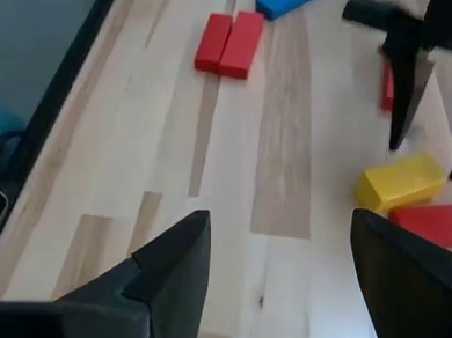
Query: From the camera's view, to catch the red block at x=242, y=44 before it topples sideways into the yellow block at x=399, y=184, put the support on its right or left side?
Result: right
Query: Treating the picture as a map oriented with north at the top, which is further south: the red block at x=242, y=44 or the yellow block at x=399, y=184?
Result: the yellow block
Query: For someone facing the lens head-on, which arm, left or right, could reach the yellow block at x=399, y=184 without crossing their body?
Result: left
